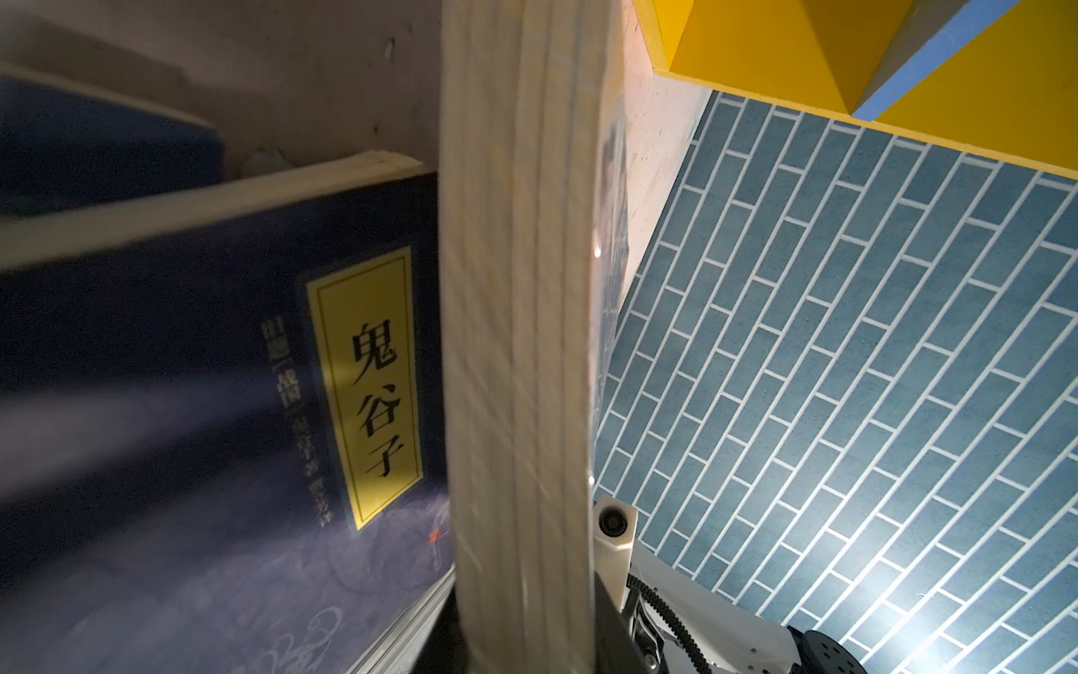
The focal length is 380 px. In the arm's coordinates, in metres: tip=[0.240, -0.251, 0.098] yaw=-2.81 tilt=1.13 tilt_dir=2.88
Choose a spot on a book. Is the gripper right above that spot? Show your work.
Book: pixel (226, 529)
Spot straight below the gripper: (337, 462)
Gap right in the picture ≈ -0.025 m
Gap up in the picture ≈ 0.014 m (as if seen from straight overhead; perspective puts the point's pixel below the landing spot)
Picture right, in the arm's axes = (cos(yaw), sin(yaw)) = (cos(-2.81), sin(-2.81)) = (-0.946, -0.326)
Picture up, in the arm's axes = (-sin(yaw), cos(yaw)) = (0.326, -0.946)
Move = gap right × picture right + gap up × picture up = -0.025 × (-0.946, -0.326) + 0.014 × (0.326, -0.946) = (0.028, -0.005) m
Target = tip + move = (0.240, -0.251) + (0.028, -0.005) = (0.268, -0.256) m
Distance to move = √(0.028² + (-0.005)²) = 0.028 m
Lined up (within 0.02 m)? 0.028 ≥ 0.02, so no
